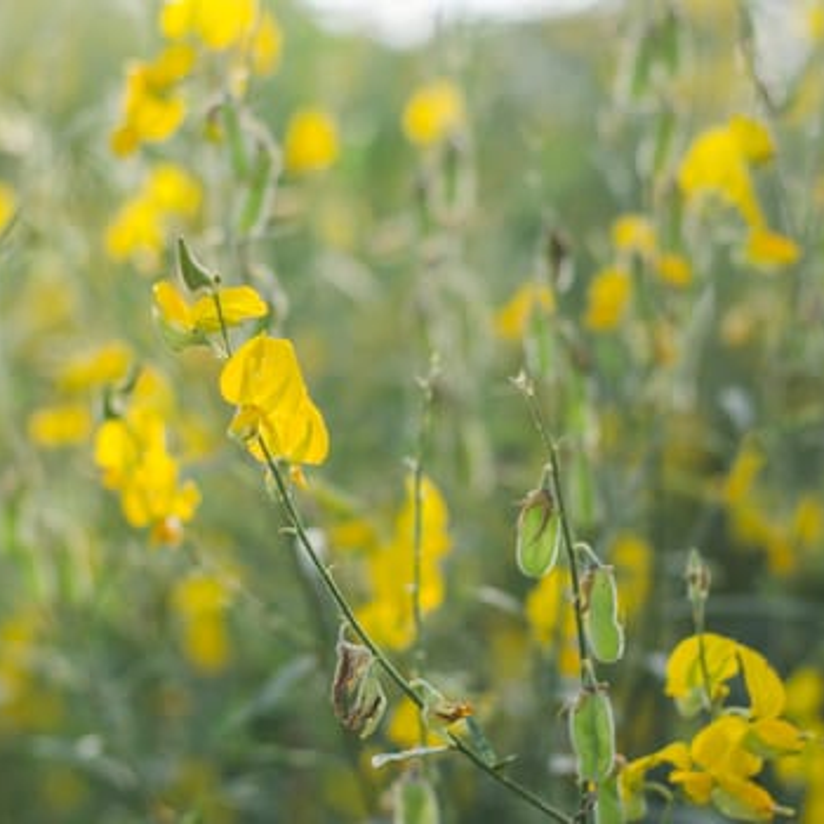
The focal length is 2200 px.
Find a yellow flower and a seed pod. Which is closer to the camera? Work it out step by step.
Yellow flower: at (144, 472), depth ≈ 70.5 cm
Seed pod: at (356, 688), depth ≈ 59.0 cm
Depths: 59.0 < 70.5
Closer: seed pod
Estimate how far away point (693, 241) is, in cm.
83.4
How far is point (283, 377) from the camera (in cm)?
58.7
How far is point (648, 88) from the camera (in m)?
0.819
